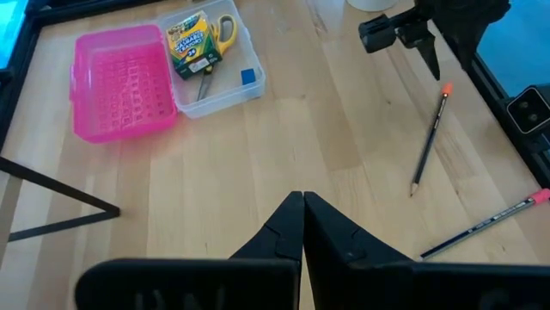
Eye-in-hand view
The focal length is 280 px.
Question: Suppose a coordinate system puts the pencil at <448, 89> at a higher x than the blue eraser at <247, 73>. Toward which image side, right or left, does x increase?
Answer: Right

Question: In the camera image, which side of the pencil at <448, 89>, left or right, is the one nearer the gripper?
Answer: Left

